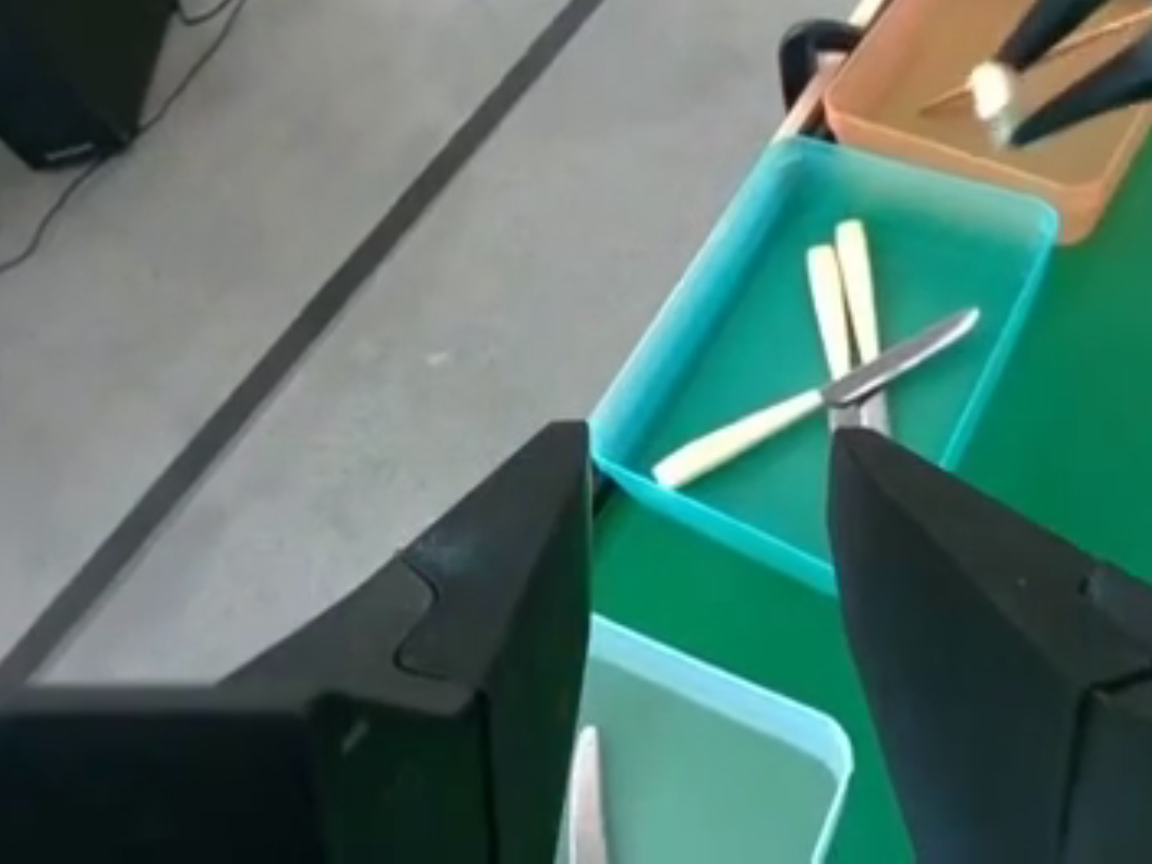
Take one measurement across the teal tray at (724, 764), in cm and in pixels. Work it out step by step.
Physical size: about 12.8 cm
Edges: (602, 737), (847, 774)
Apparent size = sqrt((847 - 602)^2 + (774 - 737)^2) = 248 px
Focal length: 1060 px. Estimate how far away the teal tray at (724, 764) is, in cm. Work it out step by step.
Depth = focal length * physical size / apparent size = 1060 * 12.8 / 248 = 54.7 cm
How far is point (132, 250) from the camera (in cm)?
220.4
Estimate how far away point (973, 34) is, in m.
0.78
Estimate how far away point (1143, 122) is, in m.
0.67
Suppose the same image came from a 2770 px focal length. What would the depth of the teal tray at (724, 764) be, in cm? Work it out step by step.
Depth = focal length * physical size / apparent size = 2770 * 12.8 / 248 = 143.0 cm
